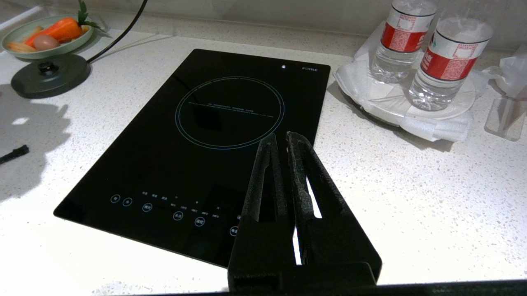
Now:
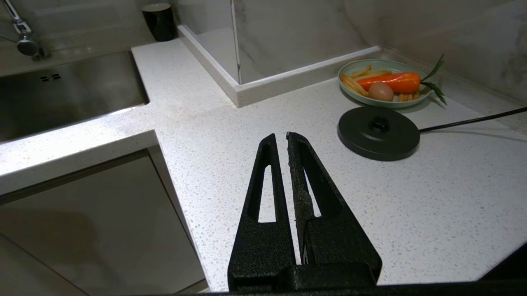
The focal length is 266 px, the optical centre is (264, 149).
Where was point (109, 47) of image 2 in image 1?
out of view
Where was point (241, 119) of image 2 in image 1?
[106, 99]
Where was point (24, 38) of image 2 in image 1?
out of view
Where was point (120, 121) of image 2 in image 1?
out of view
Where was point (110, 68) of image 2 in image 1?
out of view
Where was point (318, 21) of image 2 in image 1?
out of view
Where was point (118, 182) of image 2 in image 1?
out of view
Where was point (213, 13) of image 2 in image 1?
out of view
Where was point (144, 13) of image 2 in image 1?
out of view
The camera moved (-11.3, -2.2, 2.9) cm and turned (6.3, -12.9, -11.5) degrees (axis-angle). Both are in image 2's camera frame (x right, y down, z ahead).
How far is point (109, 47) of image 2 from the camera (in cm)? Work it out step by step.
Match in image 1: out of view, so can't triangulate
Estimated depth ≈ 83.1 cm
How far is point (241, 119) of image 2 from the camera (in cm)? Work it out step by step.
Match in image 1: (106, 99)
Lens distortion: small
Corrected for the turn = (106, 99) rotated by (-6.3, 12.9, 11.5) degrees = (189, 111)
Shift in x = 189 - 241 = -52 px
Pixels from centre = 189 - 264 = -75 px
Depth = (focal length · move right - pixels from centre · move ahead) / shift = (266 · (-11.3) - (-75) · 2.9) / (-52) = (-3005.8 - (-217.5)) / (-52) = -2788.3 / (-52) = 53.6 cm
